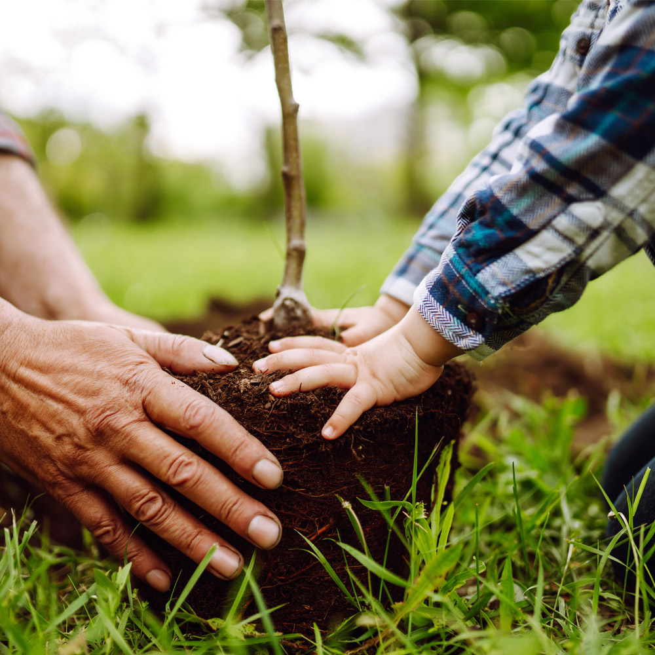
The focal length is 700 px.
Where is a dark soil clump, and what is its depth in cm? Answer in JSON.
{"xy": [318, 479], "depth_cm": 44.1}
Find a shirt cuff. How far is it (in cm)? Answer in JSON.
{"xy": [466, 310], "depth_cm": 41.5}
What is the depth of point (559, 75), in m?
0.504
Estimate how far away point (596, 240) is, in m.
0.391
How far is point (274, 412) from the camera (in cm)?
43.5
